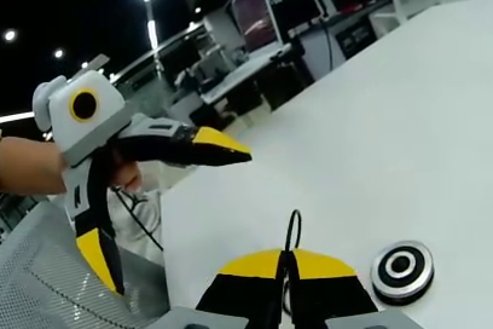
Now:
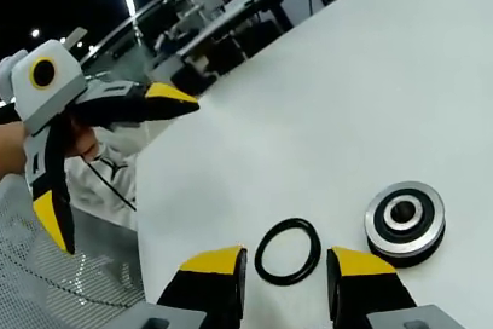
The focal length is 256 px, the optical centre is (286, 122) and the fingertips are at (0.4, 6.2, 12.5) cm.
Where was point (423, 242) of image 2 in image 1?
[414, 287]
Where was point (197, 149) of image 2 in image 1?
[227, 196]
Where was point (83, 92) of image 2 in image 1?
[126, 127]
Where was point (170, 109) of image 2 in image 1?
[220, 156]
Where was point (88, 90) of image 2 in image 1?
[131, 125]
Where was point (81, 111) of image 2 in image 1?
[124, 147]
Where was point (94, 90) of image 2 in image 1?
[138, 125]
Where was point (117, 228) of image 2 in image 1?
[136, 257]
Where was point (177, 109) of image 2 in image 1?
[226, 157]
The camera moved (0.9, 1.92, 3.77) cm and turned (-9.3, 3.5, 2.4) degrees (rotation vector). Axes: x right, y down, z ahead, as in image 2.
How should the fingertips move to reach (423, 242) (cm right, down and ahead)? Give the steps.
Same point in image 1: (414, 287)
Lens distortion: too large to triangulate
Estimated depth ≈ 9.6 cm
Right of the camera ≈ 6.2 cm
Down from the camera ≈ 5.5 cm
Offset = (right, down, depth) - fingertips = (6.2, 5.5, 9.6) - (0.4, 6.2, 12.5) = (5.8, -0.7, -2.9) cm
Is that point where the fingertips would close? no
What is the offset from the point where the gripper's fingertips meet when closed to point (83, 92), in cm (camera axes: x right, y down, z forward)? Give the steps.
Same point in image 1: (126, 127)
Lens distortion: too large to triangulate
Estimated depth ≈ 19.5 cm
Right of the camera ≈ -20.2 cm
Down from the camera ≈ -3.0 cm
Offset = (right, down, depth) - fingertips = (-20.2, -3.0, 19.5) - (0.4, 6.2, 12.5) = (-20.6, -9.2, 7.0) cm
Is that point where the fingertips would close? no
